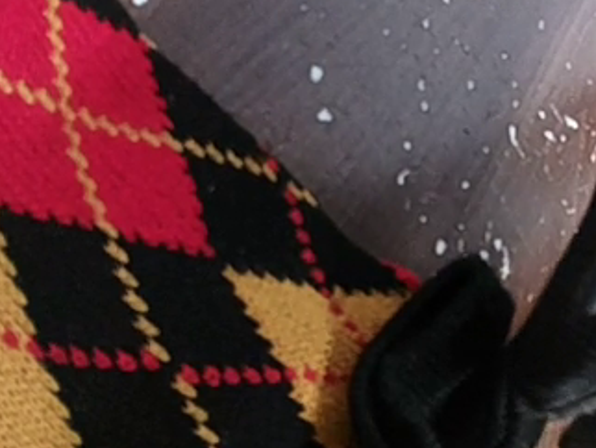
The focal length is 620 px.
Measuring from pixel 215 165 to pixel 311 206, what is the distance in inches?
0.76

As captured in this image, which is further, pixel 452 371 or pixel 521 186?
pixel 521 186

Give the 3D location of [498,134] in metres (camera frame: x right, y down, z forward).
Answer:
(0.057, -0.026, 0.170)

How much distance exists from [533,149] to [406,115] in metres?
0.059

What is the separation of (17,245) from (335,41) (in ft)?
0.286

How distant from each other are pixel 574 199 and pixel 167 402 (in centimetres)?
15.7

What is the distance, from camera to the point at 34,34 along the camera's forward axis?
3.28 inches

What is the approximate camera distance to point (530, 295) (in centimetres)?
15.7

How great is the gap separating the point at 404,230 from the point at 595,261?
0.049 metres

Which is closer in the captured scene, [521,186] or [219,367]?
[219,367]

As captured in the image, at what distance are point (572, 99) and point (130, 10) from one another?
0.559ft

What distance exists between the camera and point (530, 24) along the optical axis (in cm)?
20.7

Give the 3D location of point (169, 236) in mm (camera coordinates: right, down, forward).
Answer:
(-19, 2, 90)

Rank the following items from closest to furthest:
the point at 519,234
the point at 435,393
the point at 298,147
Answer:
the point at 435,393 < the point at 298,147 < the point at 519,234

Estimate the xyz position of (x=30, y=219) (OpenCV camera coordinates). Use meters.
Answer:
(-0.035, -0.001, 0.078)

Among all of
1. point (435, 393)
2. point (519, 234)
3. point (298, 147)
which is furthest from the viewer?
point (519, 234)

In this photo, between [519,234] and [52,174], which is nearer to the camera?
[52,174]

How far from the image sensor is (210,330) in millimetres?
89

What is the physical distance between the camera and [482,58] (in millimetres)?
177

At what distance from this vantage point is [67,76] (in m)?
0.086

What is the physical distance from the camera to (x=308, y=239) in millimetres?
105

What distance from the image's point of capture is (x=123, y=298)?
0.083 m

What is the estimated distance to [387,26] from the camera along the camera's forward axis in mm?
151
